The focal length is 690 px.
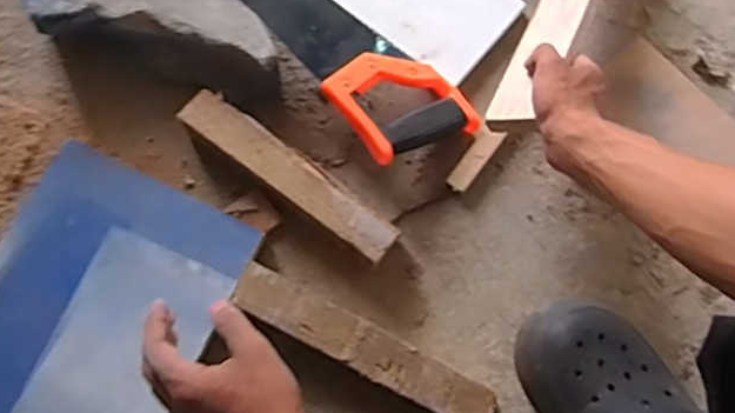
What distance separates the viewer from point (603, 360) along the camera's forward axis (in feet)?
1.974

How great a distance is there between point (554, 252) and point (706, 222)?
0.271m

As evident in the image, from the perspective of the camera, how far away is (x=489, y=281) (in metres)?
0.689

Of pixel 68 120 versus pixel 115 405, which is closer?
pixel 115 405

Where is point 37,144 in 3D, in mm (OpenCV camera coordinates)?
(-334, -65, 706)

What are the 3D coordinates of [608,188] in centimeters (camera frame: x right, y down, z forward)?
(17.8, -1.4, 50.9)

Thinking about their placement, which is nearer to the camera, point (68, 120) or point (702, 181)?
point (702, 181)

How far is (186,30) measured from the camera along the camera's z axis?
26.13 inches

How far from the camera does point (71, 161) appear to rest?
26.72 inches

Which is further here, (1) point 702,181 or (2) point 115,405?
(2) point 115,405

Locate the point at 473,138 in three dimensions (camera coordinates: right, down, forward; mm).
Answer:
(109, -71, 705)

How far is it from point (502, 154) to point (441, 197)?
3.18 inches

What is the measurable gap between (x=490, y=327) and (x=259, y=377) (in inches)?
11.07

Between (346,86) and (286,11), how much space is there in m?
0.100

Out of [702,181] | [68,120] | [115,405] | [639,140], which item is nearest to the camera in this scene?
[702,181]

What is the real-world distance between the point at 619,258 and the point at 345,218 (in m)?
0.280

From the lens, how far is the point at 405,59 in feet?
2.297

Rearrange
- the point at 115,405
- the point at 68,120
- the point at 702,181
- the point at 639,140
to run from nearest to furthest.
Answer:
1. the point at 702,181
2. the point at 639,140
3. the point at 115,405
4. the point at 68,120

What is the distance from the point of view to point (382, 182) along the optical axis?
704mm

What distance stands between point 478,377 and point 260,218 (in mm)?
256

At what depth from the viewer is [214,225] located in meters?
0.671

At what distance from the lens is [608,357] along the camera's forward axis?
23.76 inches

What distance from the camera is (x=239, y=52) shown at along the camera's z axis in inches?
25.96
